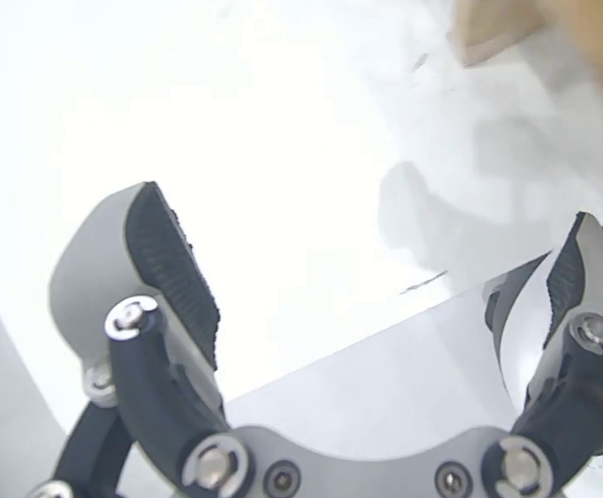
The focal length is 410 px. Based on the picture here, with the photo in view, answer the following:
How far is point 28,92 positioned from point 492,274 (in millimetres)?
394

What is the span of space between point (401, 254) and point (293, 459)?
0.22 m

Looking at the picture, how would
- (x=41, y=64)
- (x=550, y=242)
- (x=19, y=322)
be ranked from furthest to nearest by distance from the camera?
(x=19, y=322) → (x=41, y=64) → (x=550, y=242)

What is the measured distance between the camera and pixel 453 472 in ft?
0.20

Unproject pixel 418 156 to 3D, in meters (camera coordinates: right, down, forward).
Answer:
(0.077, -0.061, 0.256)

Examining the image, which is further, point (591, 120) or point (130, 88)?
point (130, 88)

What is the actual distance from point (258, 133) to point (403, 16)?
129 millimetres

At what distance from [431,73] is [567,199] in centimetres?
12.0

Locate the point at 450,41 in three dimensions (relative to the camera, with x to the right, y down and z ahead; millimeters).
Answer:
(93, -131, 231)

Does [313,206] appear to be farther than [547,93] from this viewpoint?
Yes

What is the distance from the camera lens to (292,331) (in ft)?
1.04

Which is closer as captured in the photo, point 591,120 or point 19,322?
point 591,120

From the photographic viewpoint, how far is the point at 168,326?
0.09m

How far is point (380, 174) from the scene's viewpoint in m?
0.27

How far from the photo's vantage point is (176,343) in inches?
3.42

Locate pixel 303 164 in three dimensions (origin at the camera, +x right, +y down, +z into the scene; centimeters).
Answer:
(0.1, -5.9, 28.5)

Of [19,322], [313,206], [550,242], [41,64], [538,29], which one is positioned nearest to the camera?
[538,29]

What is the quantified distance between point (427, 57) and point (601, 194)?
0.467ft

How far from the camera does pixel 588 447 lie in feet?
0.21

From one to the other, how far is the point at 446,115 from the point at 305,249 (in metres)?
0.14

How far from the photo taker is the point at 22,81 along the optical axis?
0.35 metres

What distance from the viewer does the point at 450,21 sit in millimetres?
228

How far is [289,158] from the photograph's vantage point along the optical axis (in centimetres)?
28.7
